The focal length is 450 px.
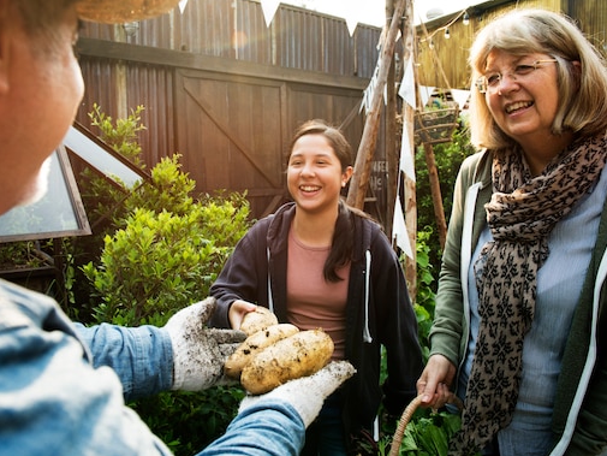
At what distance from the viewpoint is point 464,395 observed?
2.12 m

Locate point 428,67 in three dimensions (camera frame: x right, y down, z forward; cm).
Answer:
(221, -285, 822)

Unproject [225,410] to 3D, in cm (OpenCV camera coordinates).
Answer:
(-42, 98, 244)

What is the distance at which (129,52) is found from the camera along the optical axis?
638cm

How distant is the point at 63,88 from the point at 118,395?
457mm

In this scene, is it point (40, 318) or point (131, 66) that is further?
point (131, 66)

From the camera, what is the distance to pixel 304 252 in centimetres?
251

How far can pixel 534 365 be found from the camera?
1.84m

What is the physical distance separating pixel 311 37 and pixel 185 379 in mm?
8365

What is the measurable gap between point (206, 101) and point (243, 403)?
21.5ft

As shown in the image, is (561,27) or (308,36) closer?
(561,27)

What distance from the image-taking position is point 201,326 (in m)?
1.66

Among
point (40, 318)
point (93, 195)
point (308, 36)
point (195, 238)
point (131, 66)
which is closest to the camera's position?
point (40, 318)

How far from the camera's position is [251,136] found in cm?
792

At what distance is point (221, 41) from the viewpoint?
7473 millimetres

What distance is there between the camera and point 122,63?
21.0ft

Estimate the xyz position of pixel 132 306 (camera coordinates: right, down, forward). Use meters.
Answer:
(-1.02, 0.46, 2.65)

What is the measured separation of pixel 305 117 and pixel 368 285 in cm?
673

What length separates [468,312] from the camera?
2.09 m

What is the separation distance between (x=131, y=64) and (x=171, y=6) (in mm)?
6336

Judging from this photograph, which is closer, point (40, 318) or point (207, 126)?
point (40, 318)

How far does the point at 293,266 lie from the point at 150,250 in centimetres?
97

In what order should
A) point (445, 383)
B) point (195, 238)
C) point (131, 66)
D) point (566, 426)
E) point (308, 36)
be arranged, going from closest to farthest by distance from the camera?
point (566, 426)
point (445, 383)
point (195, 238)
point (131, 66)
point (308, 36)
